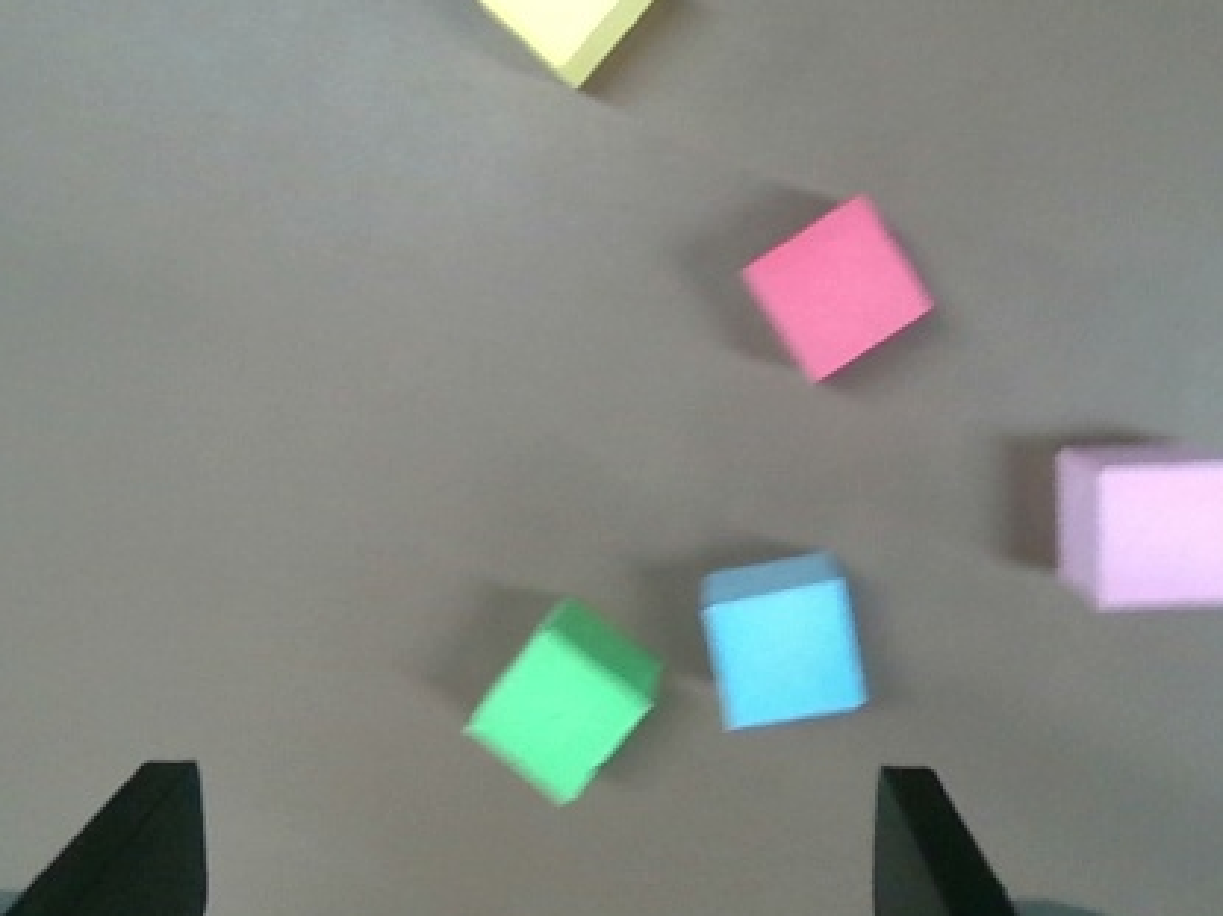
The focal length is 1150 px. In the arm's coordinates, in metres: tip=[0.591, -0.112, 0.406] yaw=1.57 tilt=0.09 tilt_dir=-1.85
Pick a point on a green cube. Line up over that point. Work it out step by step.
Green cube: pixel (573, 696)
Spot straight below the gripper: (659, 472)
Offset right in the picture ~ -0.039 m
Offset up in the picture ~ -0.096 m
Picture right, in the arm's axes = (cos(yaw), sin(yaw)) = (cos(1.57), sin(1.57)) = (0.001, 1.000)
Picture up, in the arm's axes = (-sin(yaw), cos(yaw)) = (-1.000, 0.001)
Move = offset right * picture right + offset up * picture up = -0.039 * (0.001, 1.000) + (-0.096) * (-1.000, 0.001) = (0.096, -0.039) m
New position = tip + move = (0.591, -0.112) + (0.096, -0.039) = (0.687, -0.151) m
Length of the move = sqrt(0.096**2 + (-0.039)**2) = 0.104 m
Lined up to begin with (within 0.02 m)? 0.104 >= 0.02, so no
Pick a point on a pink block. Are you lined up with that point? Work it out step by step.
Pink block: pixel (841, 287)
Spot straight below the gripper: (659, 472)
Offset right in the picture ~ 0.083 m
Offset up in the picture ~ 0.088 m
Picture right, in the arm's axes = (cos(yaw), sin(yaw)) = (cos(1.57), sin(1.57)) = (0.001, 1.000)
Picture up, in the arm's axes = (-sin(yaw), cos(yaw)) = (-1.000, 0.001)
Move = offset right * picture right + offset up * picture up = 0.083 * (0.001, 1.000) + 0.088 * (-1.000, 0.001) = (-0.088, 0.083) m
New position = tip + move = (0.591, -0.112) + (-0.088, 0.083) = (0.503, -0.029) m
Length of the move = sqrt((-0.088)**2 + 0.083**2) = 0.121 m
Lined up (within 0.02 m)? 0.121 >= 0.02, so no
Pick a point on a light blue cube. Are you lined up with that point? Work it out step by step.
Light blue cube: pixel (782, 625)
Spot straight below the gripper: (659, 472)
Offset right in the picture ~ 0.056 m
Offset up in the picture ~ -0.063 m
Picture right, in the arm's axes = (cos(yaw), sin(yaw)) = (cos(1.57), sin(1.57)) = (0.001, 1.000)
Picture up, in the arm's axes = (-sin(yaw), cos(yaw)) = (-1.000, 0.001)
Move = offset right * picture right + offset up * picture up = 0.056 * (0.001, 1.000) + (-0.063) * (-1.000, 0.001) = (0.063, 0.056) m
New position = tip + move = (0.591, -0.112) + (0.063, 0.056) = (0.654, -0.056) m
Length of the move = sqrt(0.063**2 + 0.056**2) = 0.084 m
Lined up (within 0.02 m)? 0.084 >= 0.02, so no
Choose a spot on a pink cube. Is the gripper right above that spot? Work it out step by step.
Pink cube: pixel (1147, 508)
Spot straight below the gripper: (659, 472)
Offset right in the picture ~ 0.215 m
Offset up in the picture ~ -0.011 m
Picture right, in the arm's axes = (cos(yaw), sin(yaw)) = (cos(1.57), sin(1.57)) = (0.001, 1.000)
Picture up, in the arm's axes = (-sin(yaw), cos(yaw)) = (-1.000, 0.001)
Move = offset right * picture right + offset up * picture up = 0.215 * (0.001, 1.000) + (-0.011) * (-1.000, 0.001) = (0.011, 0.215) m
New position = tip + move = (0.591, -0.112) + (0.011, 0.215) = (0.602, 0.103) m
Length of the move = sqrt(0.011**2 + 0.215**2) = 0.215 m
Lined up (within 0.02 m)? 0.215 >= 0.02, so no
